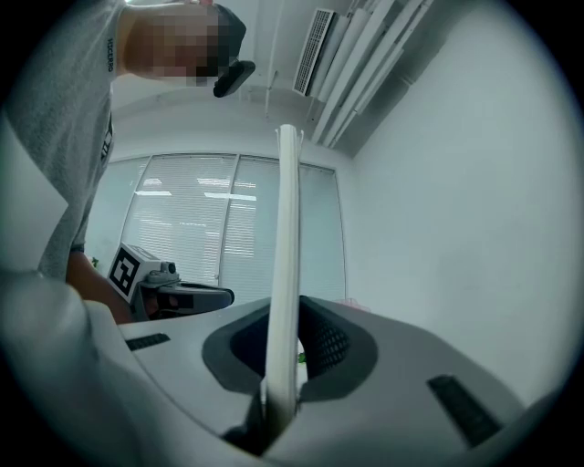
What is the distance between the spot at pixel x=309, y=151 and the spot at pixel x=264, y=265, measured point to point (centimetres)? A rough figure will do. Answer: 131
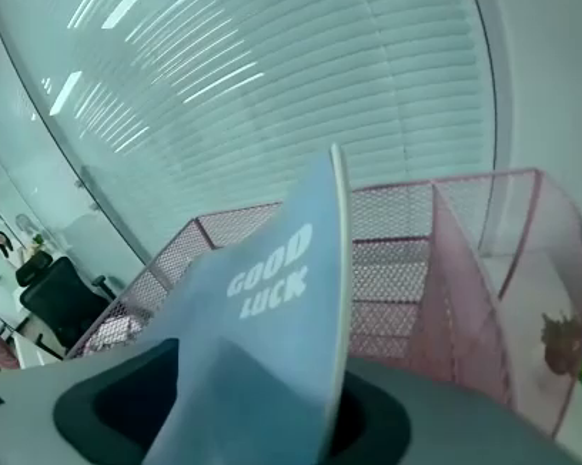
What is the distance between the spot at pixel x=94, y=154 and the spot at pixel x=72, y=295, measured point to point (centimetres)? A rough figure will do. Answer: 115
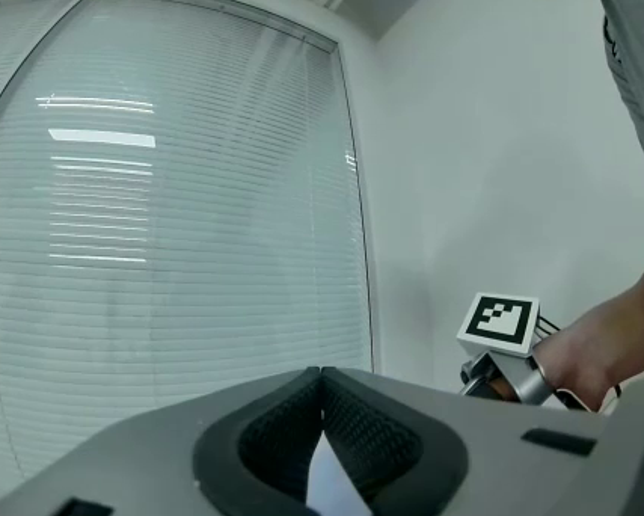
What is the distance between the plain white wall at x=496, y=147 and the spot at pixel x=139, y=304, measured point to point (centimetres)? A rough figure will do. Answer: 103
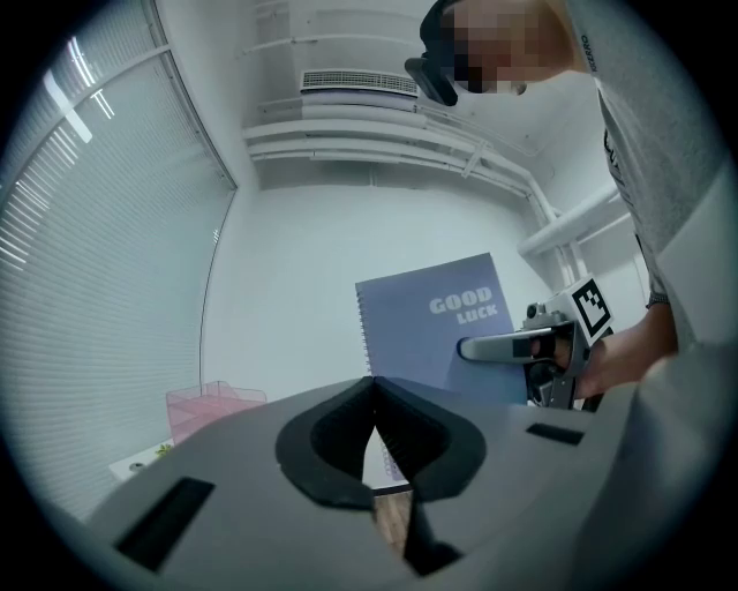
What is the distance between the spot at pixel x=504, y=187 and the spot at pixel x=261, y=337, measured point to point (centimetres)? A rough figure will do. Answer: 261
